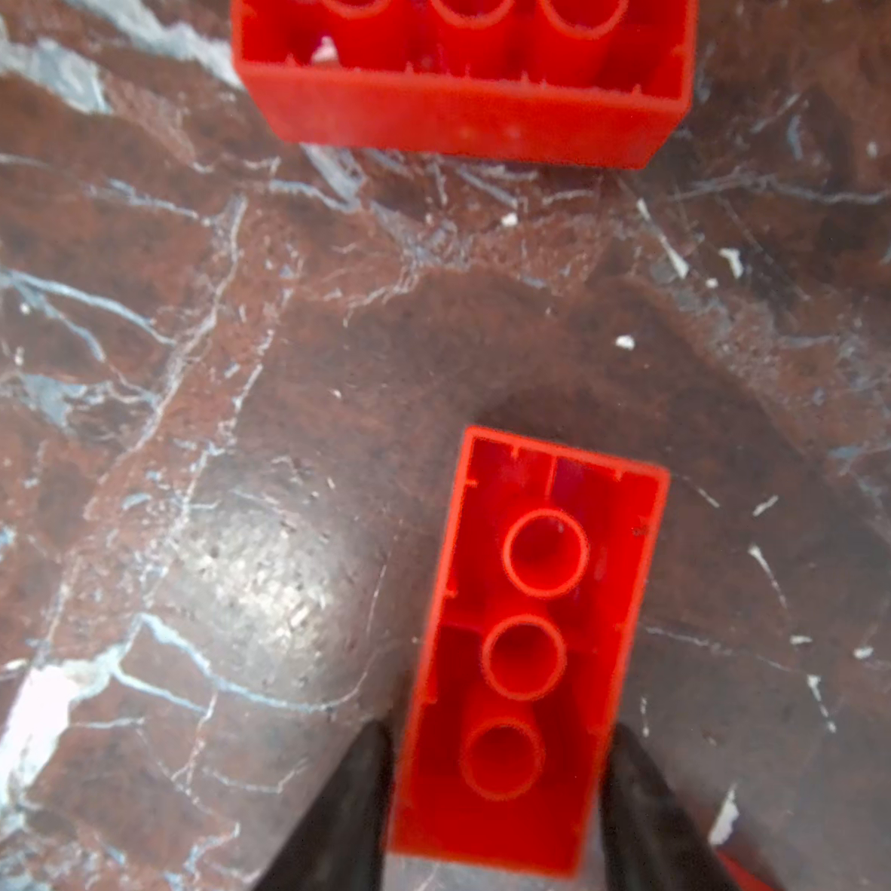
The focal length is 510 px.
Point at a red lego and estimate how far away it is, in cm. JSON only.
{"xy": [338, 96], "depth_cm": 7.3}
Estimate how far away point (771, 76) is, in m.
0.10
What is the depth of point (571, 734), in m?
0.09
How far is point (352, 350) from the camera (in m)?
0.10
